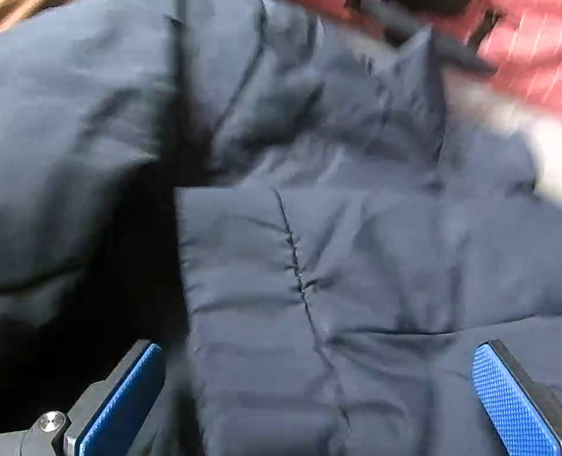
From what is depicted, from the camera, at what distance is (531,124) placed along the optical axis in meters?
1.459

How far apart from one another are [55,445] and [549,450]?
4.24 inches

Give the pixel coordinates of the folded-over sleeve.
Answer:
(372, 313)

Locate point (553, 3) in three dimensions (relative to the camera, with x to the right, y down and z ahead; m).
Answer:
(1.171, -1.029, 1.030)

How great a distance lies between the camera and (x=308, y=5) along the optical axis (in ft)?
4.390

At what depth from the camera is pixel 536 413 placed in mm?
62

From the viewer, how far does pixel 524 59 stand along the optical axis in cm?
125.5

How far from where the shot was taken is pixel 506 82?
135.9cm

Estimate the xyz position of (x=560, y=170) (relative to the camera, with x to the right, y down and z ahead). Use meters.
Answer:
(1.517, -0.336, 1.538)

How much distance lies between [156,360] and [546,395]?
0.115 meters

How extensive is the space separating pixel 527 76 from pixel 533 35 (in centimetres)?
21.5

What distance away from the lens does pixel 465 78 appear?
4.705ft

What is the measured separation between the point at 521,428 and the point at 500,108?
6.024 ft

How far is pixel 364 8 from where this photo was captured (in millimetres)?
968

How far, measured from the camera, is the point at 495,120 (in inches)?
59.61
